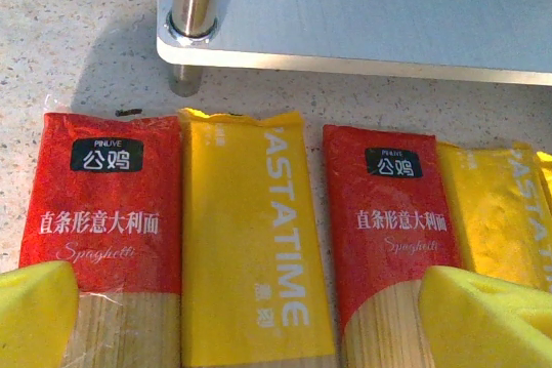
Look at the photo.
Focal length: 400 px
If a wipe transition reveals the image starting from the right edge, is the gripper revealed after or before the red pack seen at (103, 213)?
A: after B: before
B: before
After turning this image a quarter turn counterclockwise, is the red pack seen at (103, 213) below or above the yellow pack seen at (504, 226)?
A: above B: below
B: below
Suppose a robot must pull the yellow pack seen at (504, 226), not push it, so it lines up with the image centre. Which side of the yellow pack seen at (504, 226) should the gripper hold, left or right?
A: right B: left
B: left
